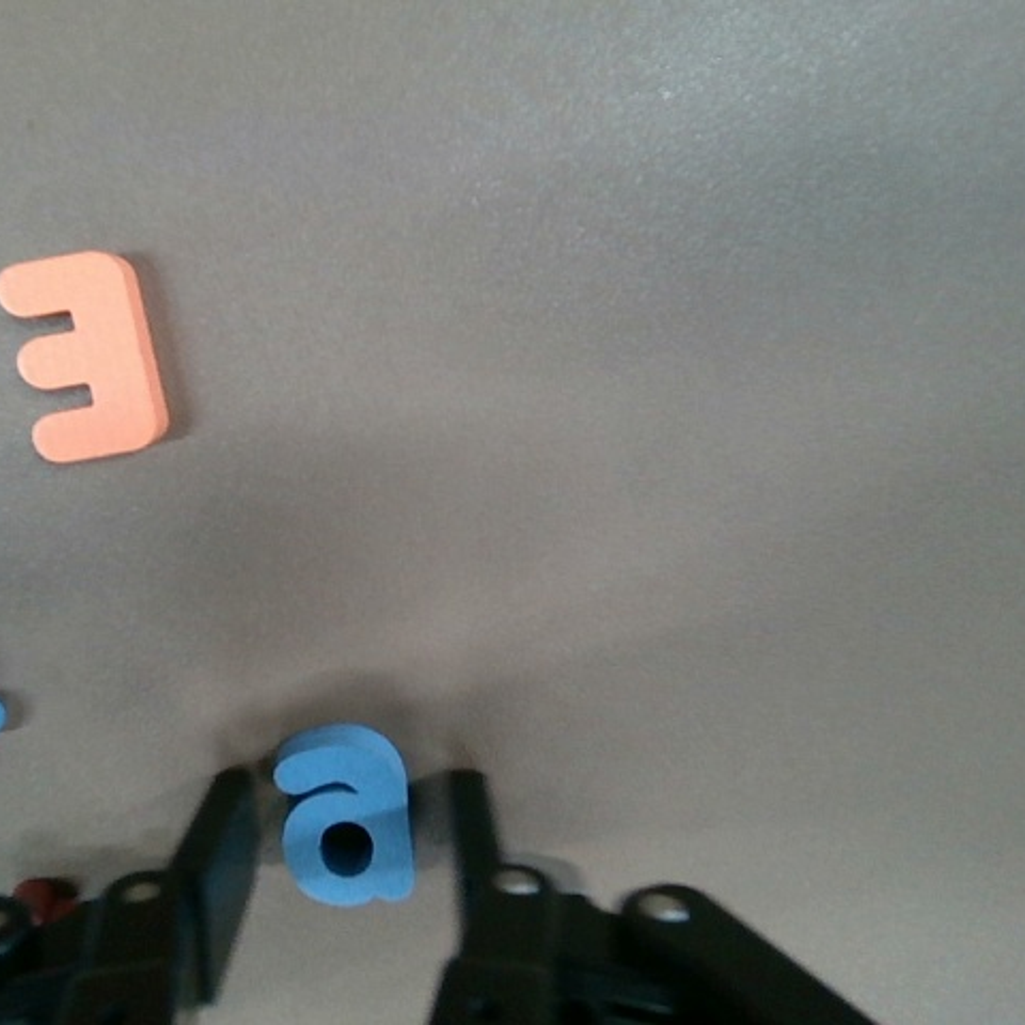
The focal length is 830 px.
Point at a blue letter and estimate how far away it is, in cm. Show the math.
Position in the image: (347, 812)
Edge pixels: (333, 727), (357, 905)
Size in pixels = √((357 − 333)² + (905 − 727)²) = 180 px
Physical size ≈ 3.5 cm
Depth = focal length × physical size / size in pixels = 830 × 3.5 / 180 = 16.1 cm
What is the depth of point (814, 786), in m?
0.158
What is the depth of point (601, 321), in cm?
13.8
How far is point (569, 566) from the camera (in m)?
0.148
